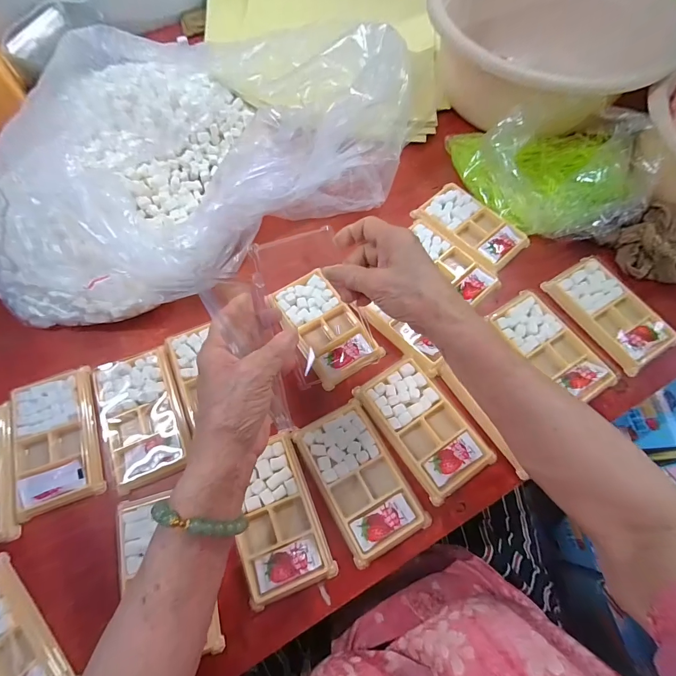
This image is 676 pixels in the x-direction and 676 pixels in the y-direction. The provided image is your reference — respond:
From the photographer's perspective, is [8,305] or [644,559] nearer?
[644,559]

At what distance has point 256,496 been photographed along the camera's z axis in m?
0.324

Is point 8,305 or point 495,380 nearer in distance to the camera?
point 495,380

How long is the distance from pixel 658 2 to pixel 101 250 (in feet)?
2.404

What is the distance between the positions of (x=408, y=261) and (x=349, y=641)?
0.380 m

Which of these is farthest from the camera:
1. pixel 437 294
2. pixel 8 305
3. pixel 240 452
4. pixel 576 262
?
pixel 576 262

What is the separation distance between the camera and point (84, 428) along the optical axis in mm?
342

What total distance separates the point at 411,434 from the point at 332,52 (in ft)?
1.544

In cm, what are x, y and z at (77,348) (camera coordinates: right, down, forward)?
(-30.8, 1.4, 40.2)

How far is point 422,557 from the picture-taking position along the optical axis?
1.409ft

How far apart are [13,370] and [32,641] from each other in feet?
0.879

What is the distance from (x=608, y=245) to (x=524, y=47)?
1.272 ft

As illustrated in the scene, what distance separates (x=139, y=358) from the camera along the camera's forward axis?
38.0cm

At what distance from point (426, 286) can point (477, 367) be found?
7.3 cm

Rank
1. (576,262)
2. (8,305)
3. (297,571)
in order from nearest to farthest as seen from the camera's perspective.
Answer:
(297,571) → (8,305) → (576,262)

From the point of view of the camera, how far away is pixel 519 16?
22.79 inches

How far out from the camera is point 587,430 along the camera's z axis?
0.798ft

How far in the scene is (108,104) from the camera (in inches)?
17.67

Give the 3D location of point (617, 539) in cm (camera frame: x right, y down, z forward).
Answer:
(19.7, 14.3, 24.4)

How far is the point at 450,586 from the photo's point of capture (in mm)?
375

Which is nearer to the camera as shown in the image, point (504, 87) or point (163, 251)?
point (163, 251)

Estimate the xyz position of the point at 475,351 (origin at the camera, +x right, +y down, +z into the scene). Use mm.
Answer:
(103, 11, 263)

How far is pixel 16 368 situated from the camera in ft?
1.258
